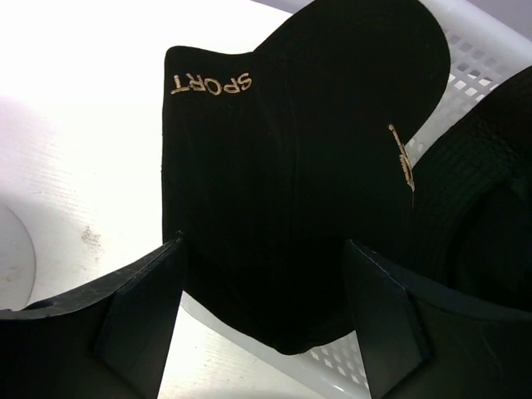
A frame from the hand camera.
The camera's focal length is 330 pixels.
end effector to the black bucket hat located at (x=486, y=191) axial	72 millimeters
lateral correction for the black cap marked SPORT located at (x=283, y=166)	12 millimeters to the right
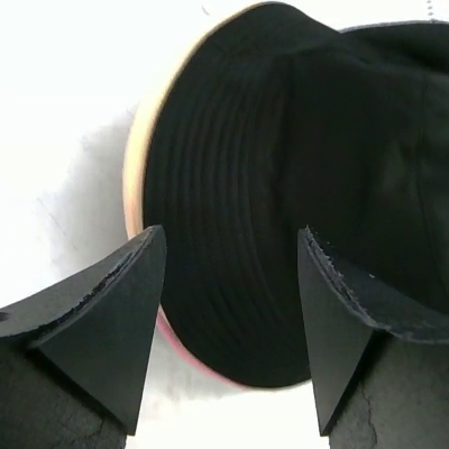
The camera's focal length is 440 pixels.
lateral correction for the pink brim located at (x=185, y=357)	31 millimeters to the left
